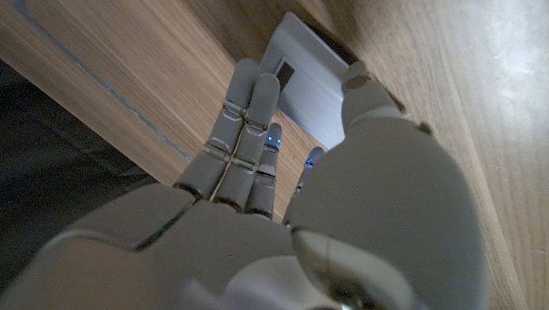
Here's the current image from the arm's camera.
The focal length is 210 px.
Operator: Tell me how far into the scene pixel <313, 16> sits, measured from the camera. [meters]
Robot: About 0.140 meters from the camera.
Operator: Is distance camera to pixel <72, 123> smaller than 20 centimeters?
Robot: No.
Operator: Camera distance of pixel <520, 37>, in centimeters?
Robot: I'd say 10.5 centimeters.
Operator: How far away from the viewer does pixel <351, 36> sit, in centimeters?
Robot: Roughly 13.8 centimeters.
